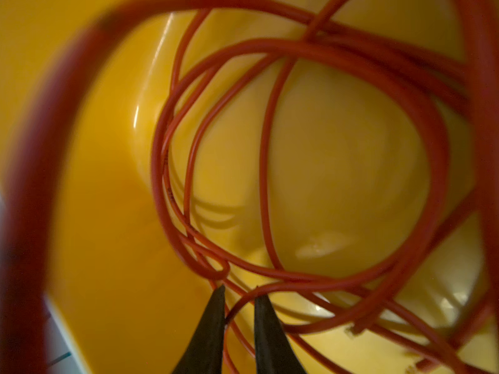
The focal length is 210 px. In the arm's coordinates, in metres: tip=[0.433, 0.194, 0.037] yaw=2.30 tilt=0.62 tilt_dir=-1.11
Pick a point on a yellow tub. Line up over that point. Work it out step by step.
Yellow tub: at (130, 299)
Where the gripper would land: (248, 283)
Error right in the image ≈ -0.043 m
Error up in the image ≈ -0.003 m
Image right, in the arm's axes = (cos(yaw), sin(yaw)) = (cos(2.30), sin(2.30)) = (-0.666, 0.746)
Image up, in the arm's axes = (-sin(yaw), cos(yaw)) = (-0.746, -0.666)
Move = error right × image right + error up × image up = -0.043 × (-0.666, 0.746) + (-0.003) × (-0.746, -0.666) = (0.031, -0.030) m
Target = tip + move = (0.433, 0.194) + (0.031, -0.030) = (0.464, 0.164) m
Distance to move = √(0.031² + (-0.030)²) = 0.043 m
Lined up before the move (within 0.02 m)? 0.043 ≥ 0.02, so no
